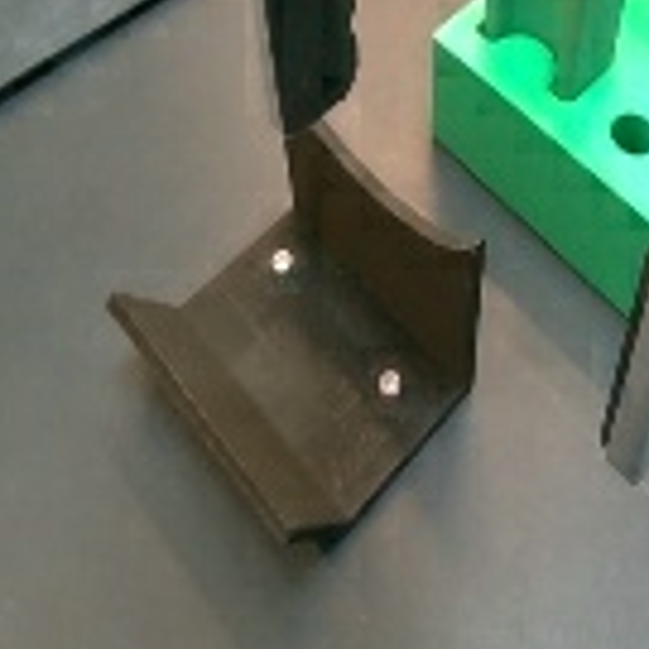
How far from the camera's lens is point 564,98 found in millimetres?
348

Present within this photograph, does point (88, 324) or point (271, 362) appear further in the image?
point (88, 324)

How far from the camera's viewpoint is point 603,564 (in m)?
0.29

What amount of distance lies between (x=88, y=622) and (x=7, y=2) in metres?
0.33

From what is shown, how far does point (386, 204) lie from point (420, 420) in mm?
72

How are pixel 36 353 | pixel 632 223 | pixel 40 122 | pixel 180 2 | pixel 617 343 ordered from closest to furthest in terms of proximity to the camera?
pixel 632 223, pixel 617 343, pixel 36 353, pixel 40 122, pixel 180 2

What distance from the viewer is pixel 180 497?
1.075 ft

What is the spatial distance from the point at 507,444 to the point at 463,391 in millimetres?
26

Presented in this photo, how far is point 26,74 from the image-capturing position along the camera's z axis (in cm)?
46.8

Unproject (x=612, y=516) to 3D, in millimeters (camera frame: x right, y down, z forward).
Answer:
(122, 61, 302)

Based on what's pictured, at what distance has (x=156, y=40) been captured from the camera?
0.48 m

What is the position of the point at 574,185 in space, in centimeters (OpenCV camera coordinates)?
(11.6, -4.9, 33.9)

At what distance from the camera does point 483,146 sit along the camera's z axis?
1.255 feet

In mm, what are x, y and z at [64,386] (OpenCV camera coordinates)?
(-117, 22, 361)

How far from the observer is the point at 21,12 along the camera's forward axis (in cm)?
49.6

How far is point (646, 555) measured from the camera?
292 mm

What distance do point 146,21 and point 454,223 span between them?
0.738 ft

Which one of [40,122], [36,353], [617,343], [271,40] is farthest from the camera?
[40,122]

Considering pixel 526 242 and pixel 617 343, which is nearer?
pixel 617 343

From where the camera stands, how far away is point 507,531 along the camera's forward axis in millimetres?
304

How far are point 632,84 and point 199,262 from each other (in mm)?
222

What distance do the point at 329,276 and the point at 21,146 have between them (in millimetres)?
191

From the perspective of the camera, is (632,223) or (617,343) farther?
(617,343)
